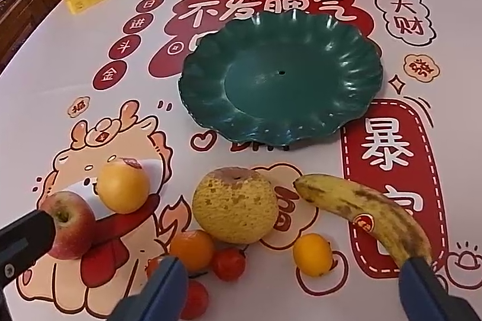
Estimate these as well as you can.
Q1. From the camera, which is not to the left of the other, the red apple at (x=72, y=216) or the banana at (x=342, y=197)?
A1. the banana

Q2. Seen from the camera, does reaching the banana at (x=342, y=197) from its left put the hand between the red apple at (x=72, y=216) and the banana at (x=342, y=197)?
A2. yes

